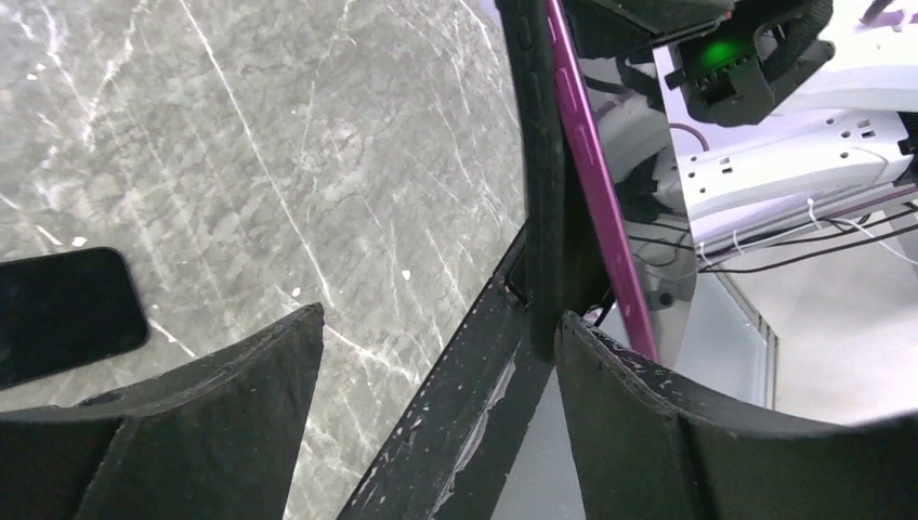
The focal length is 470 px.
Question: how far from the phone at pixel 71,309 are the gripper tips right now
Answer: Roughly 0.262 meters

